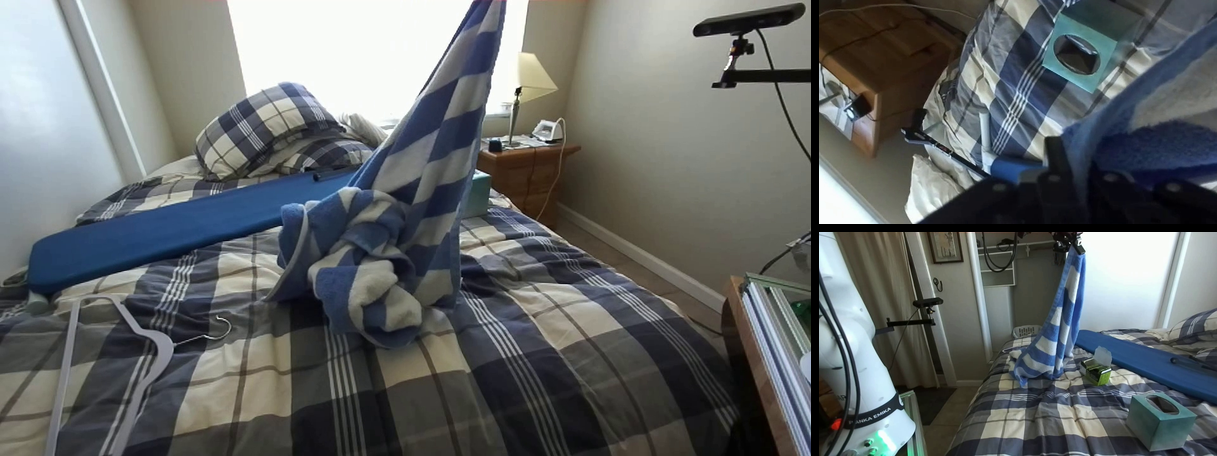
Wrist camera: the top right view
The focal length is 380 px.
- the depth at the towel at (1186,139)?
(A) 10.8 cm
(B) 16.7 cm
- (B) 16.7 cm
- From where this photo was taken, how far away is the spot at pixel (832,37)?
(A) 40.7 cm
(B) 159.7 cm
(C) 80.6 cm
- (B) 159.7 cm
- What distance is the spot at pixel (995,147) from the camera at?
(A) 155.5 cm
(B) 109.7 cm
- (B) 109.7 cm
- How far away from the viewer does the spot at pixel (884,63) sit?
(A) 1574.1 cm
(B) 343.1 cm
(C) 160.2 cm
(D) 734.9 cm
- (C) 160.2 cm
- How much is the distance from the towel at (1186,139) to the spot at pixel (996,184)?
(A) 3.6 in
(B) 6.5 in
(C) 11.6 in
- (A) 3.6 in
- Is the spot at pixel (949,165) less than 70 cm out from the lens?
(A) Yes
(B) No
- (B) No
